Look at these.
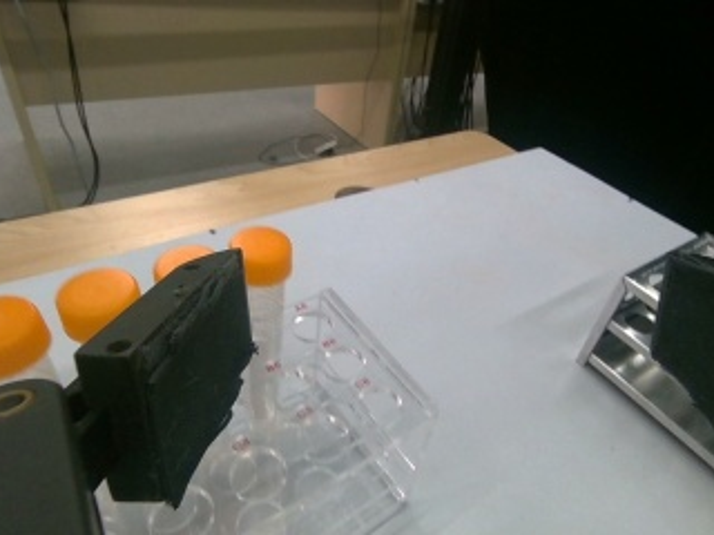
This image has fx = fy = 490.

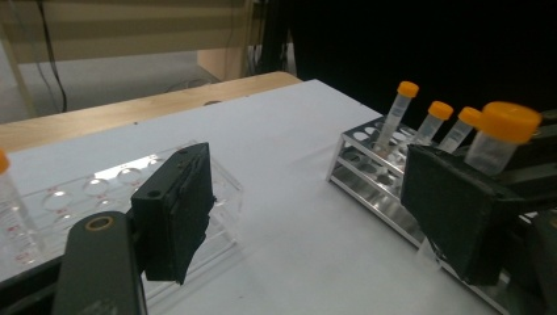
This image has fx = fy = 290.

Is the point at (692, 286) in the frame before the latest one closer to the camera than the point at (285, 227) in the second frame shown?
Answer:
Yes.
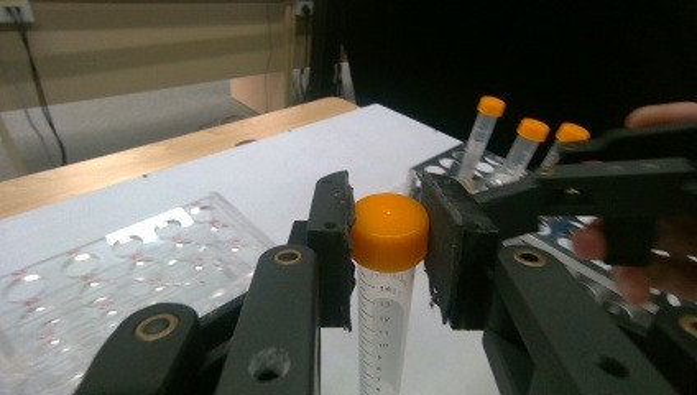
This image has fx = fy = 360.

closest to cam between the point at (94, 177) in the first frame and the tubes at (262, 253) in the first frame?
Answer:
The tubes at (262, 253) in the first frame.
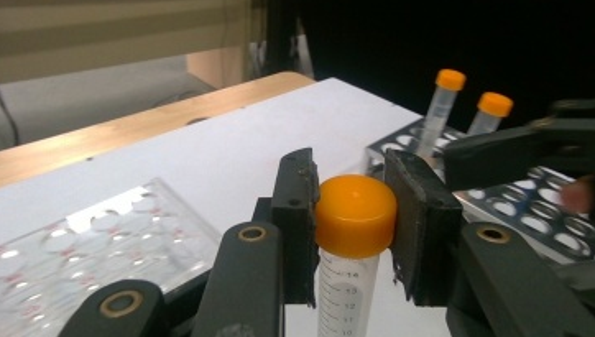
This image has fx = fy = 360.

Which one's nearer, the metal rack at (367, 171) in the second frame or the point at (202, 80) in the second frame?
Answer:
The metal rack at (367, 171) in the second frame.
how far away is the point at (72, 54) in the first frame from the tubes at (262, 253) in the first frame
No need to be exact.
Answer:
About 135 centimetres.
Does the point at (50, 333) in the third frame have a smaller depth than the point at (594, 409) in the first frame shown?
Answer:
Yes.
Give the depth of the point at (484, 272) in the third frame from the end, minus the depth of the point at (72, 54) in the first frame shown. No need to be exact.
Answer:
-116 centimetres.
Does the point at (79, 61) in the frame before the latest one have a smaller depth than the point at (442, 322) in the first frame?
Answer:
No.
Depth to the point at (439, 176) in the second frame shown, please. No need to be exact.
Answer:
About 8 centimetres.
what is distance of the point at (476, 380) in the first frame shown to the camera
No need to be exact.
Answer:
About 28 centimetres.
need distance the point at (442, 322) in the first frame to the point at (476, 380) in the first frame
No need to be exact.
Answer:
About 5 centimetres.
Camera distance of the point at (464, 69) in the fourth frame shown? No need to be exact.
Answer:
About 104 centimetres.
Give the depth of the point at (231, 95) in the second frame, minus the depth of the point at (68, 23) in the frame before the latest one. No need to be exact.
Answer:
-60 centimetres.
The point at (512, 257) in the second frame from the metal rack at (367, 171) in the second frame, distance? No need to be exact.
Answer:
About 27 centimetres.
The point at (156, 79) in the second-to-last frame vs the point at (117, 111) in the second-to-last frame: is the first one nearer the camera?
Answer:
Yes.
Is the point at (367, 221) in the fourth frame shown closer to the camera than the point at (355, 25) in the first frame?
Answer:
Yes.
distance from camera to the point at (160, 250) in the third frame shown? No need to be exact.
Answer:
About 21 centimetres.
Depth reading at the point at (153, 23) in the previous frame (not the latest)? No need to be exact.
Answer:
About 133 centimetres.
